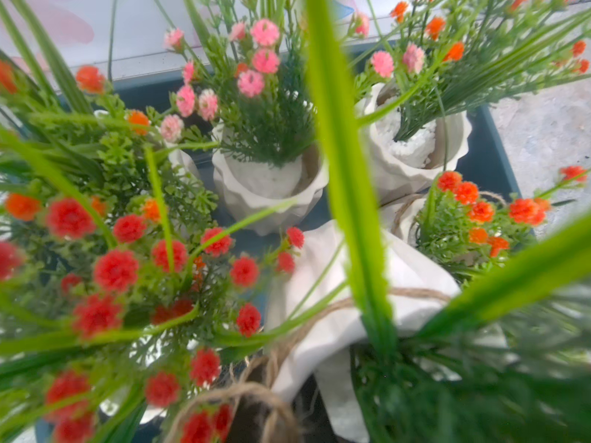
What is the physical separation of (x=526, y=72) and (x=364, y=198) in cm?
18.9

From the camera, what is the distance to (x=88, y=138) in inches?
3.51

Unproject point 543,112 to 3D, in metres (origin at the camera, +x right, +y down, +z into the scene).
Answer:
(0.304, -0.126, 0.328)

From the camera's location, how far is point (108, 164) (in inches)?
3.52

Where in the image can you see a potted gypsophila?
(337, 298)

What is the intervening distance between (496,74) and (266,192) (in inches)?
6.15

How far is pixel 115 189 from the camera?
9.1 cm

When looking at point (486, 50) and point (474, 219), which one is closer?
point (474, 219)

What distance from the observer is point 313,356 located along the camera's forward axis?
0.248 ft

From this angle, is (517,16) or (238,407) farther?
(517,16)

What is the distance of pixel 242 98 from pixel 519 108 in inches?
14.76

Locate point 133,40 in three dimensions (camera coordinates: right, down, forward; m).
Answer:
(-0.166, -0.174, 0.246)

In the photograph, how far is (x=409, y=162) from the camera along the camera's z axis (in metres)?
0.21

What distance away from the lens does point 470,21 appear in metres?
0.14

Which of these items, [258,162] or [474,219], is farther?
[258,162]

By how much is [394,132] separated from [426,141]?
0.03 metres

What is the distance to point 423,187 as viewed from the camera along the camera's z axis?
203 mm

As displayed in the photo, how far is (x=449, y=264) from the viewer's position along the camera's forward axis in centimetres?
14.5
